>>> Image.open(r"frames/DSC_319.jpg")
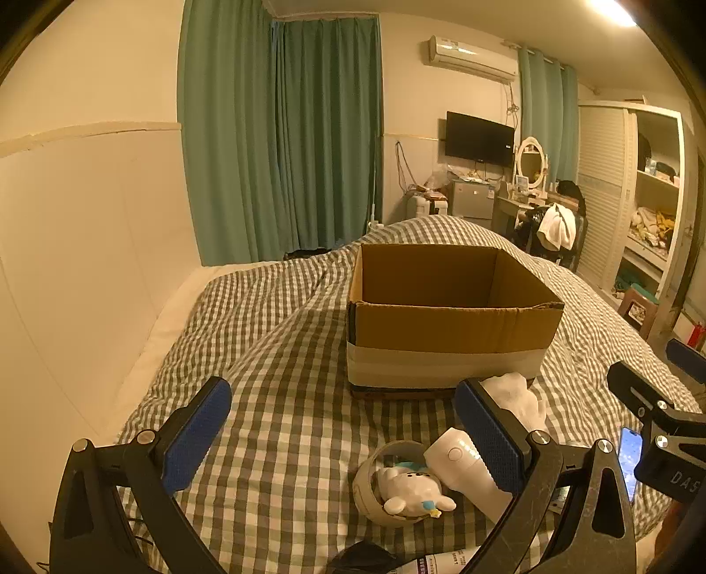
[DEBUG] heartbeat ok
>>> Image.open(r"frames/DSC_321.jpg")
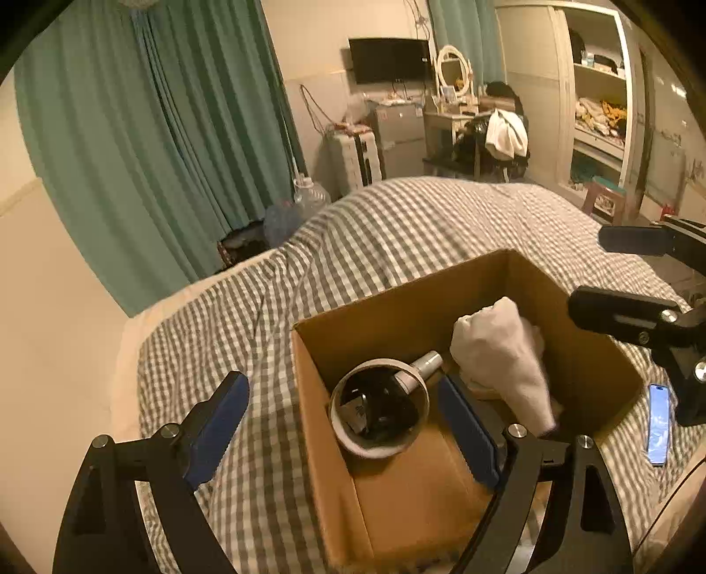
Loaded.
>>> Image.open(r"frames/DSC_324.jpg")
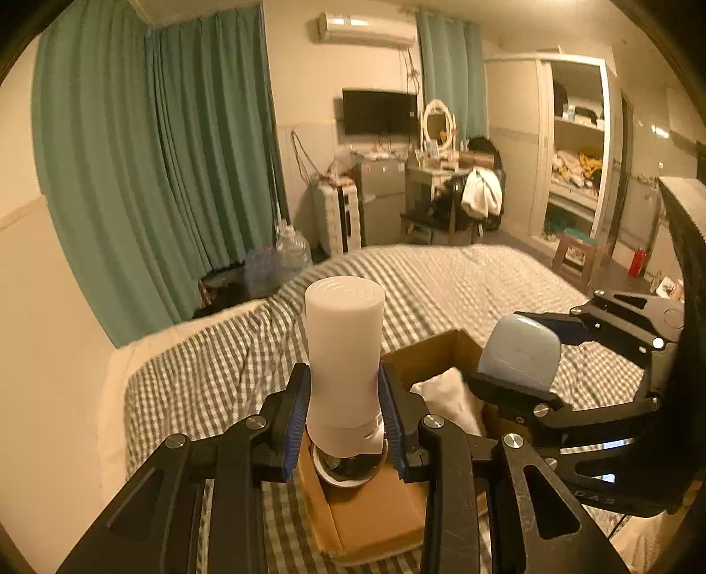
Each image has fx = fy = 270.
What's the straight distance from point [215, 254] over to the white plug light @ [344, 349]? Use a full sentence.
The white plug light @ [344, 349] lies at a distance from point [215, 254] of about 244 centimetres.

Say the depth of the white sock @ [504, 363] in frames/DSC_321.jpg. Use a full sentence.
The distance from the camera to the white sock @ [504, 363] in frames/DSC_321.jpg is 18 centimetres.

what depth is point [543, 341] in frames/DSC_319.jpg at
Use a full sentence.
The depth of point [543, 341] in frames/DSC_319.jpg is 21 centimetres.

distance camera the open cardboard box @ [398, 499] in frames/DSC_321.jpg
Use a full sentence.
From the look of it, the open cardboard box @ [398, 499] in frames/DSC_321.jpg is 18 centimetres from the camera.

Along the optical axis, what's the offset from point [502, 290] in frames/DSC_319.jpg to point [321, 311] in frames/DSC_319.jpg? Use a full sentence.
The depth offset of point [321, 311] in frames/DSC_319.jpg relative to point [502, 290] in frames/DSC_319.jpg is 10 centimetres.

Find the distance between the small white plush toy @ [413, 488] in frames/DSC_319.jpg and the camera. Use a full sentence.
The scene depth at the small white plush toy @ [413, 488] in frames/DSC_319.jpg is 16 centimetres.

